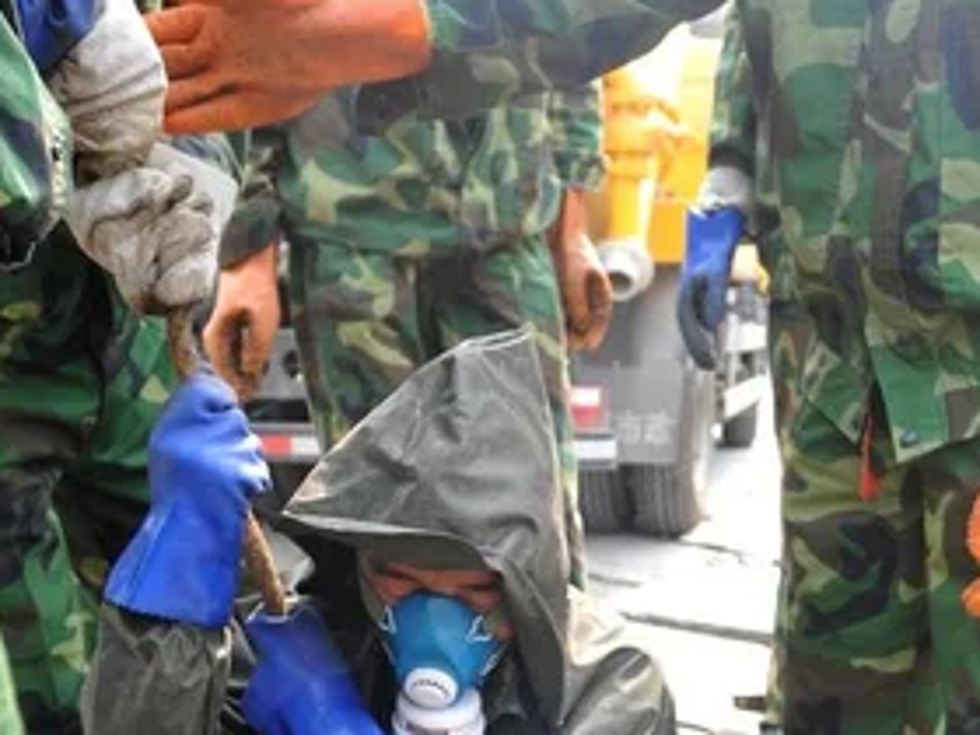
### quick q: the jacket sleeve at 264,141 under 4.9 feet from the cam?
no

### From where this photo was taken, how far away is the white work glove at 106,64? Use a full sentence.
From where the picture was taken, the white work glove at 106,64 is about 5.1 feet away.

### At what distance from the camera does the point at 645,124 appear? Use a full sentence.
In camera coordinates, the point at 645,124 has a depth of 11.9 feet.

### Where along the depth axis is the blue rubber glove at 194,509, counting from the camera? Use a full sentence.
The estimated depth of the blue rubber glove at 194,509 from the camera is 5.4 feet.

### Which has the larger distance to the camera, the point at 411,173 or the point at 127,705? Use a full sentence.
In terms of distance to the camera, between the point at 411,173 and the point at 127,705 the larger belongs to the point at 411,173.

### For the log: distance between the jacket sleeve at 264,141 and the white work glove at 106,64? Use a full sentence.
Measured point to point, the jacket sleeve at 264,141 and the white work glove at 106,64 are 3.9 feet apart.

